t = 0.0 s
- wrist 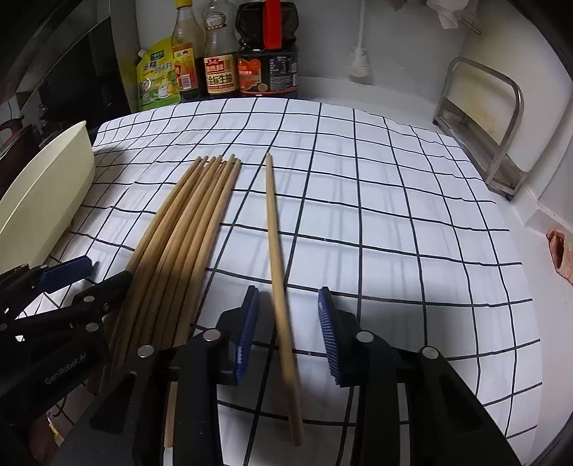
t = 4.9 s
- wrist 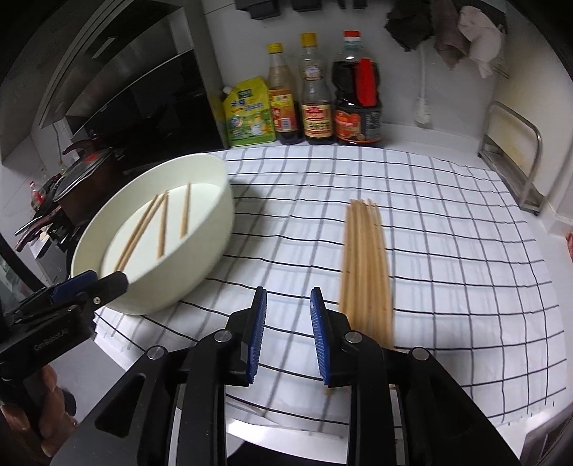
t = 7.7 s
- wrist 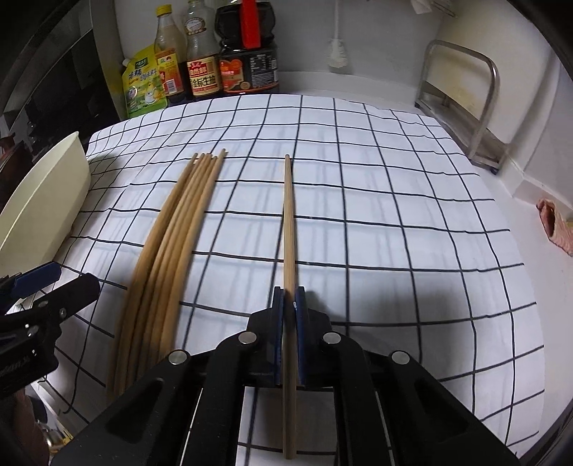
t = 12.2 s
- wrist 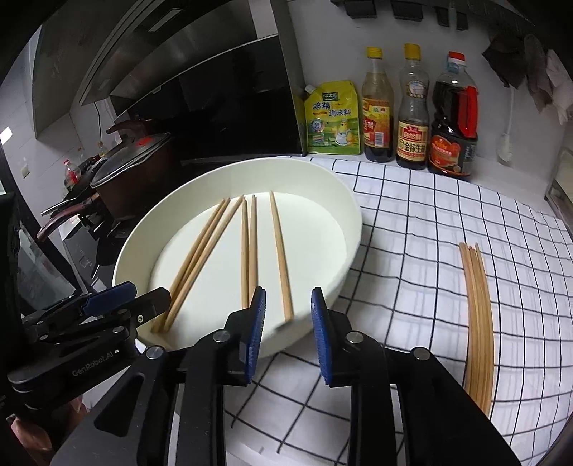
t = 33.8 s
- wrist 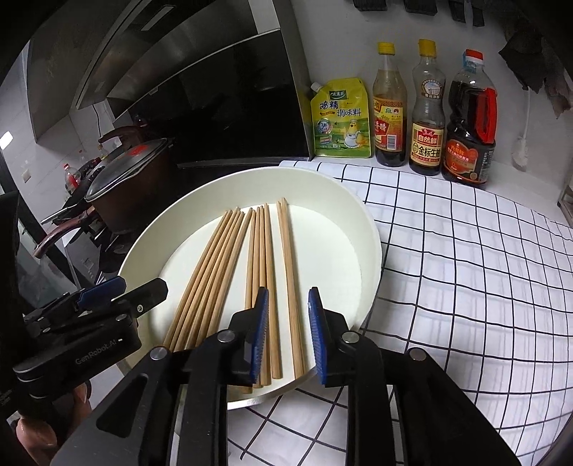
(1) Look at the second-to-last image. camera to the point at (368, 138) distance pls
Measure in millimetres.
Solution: About 389 mm.
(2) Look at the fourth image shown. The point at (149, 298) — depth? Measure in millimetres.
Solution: That's 132 mm.
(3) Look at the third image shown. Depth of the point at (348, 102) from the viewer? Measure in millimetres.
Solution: That's 268 mm.
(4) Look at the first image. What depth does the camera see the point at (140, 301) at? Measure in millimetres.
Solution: Maybe 118 mm.
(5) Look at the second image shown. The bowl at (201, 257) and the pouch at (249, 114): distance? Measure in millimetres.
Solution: Roughly 426 mm in a straight line.
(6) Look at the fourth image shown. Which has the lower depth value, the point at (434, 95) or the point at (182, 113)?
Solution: The point at (434, 95), it seems.
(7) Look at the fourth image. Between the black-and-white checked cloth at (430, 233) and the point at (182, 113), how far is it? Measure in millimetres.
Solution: Somewhere around 686 mm.
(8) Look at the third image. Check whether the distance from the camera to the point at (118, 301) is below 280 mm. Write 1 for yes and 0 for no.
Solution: 1
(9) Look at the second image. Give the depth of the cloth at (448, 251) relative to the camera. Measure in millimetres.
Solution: I'd estimate 225 mm.
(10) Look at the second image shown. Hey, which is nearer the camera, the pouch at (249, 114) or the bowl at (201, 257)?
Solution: The nearer one is the bowl.
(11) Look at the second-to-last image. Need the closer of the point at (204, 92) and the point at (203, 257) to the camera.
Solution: The point at (203, 257) is closest.
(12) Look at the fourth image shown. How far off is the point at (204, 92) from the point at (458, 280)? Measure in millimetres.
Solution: Roughly 653 mm.
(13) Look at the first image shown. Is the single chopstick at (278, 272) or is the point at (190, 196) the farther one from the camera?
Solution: The point at (190, 196) is further.
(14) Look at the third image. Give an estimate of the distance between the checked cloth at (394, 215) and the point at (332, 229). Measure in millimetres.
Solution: Looks like 57 mm.
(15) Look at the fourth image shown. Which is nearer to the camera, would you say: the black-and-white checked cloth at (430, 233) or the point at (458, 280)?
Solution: the point at (458, 280)
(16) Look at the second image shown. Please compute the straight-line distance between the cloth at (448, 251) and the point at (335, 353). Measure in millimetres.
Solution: Best guess: 243 mm.
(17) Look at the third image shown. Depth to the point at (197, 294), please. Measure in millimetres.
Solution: Looks like 131 mm.
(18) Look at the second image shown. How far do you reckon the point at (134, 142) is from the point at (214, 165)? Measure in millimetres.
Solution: roughly 512 mm
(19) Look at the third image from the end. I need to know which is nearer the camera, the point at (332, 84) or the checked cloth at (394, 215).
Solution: The checked cloth at (394, 215) sits closer.
